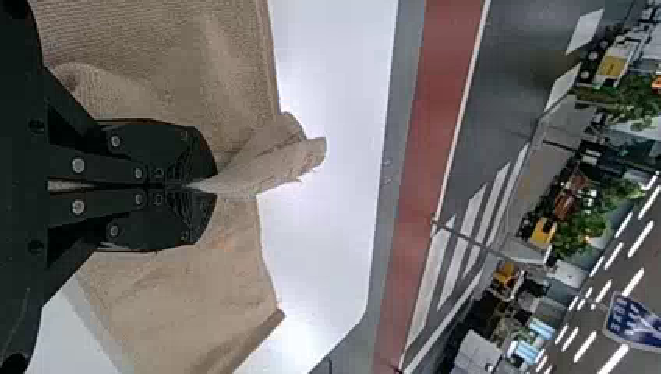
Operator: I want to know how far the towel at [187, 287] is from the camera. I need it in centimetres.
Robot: That's 33.4 centimetres.
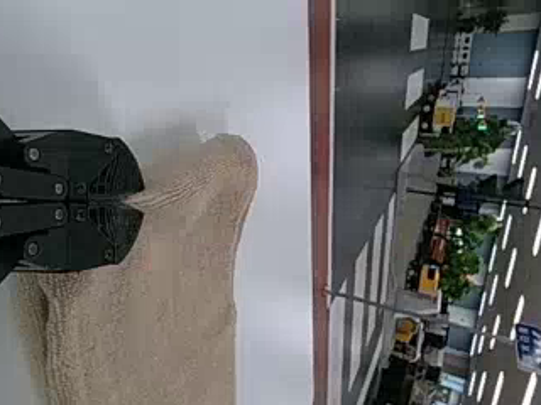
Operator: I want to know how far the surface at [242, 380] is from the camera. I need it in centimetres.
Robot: That's 43.6 centimetres.
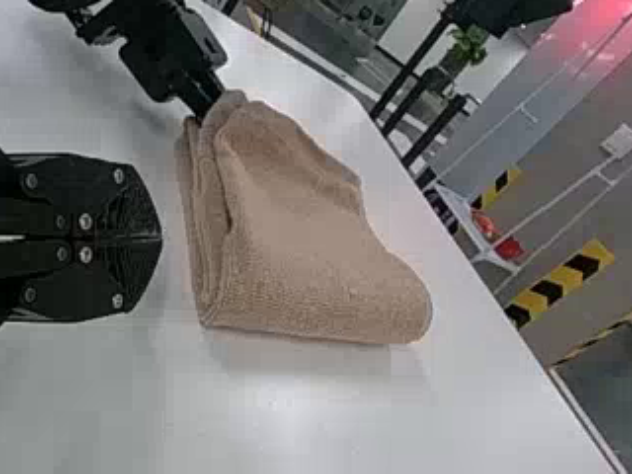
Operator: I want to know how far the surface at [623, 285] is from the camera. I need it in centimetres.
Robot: That's 210.8 centimetres.
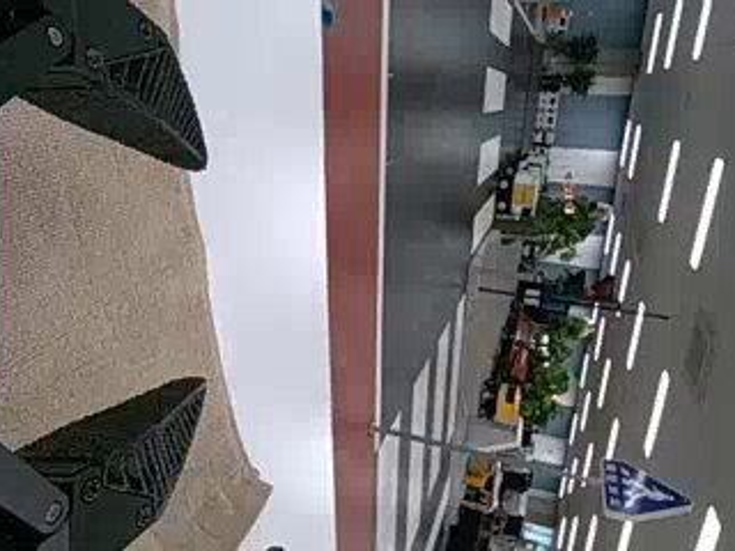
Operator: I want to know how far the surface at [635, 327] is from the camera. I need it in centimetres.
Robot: That's 849.5 centimetres.
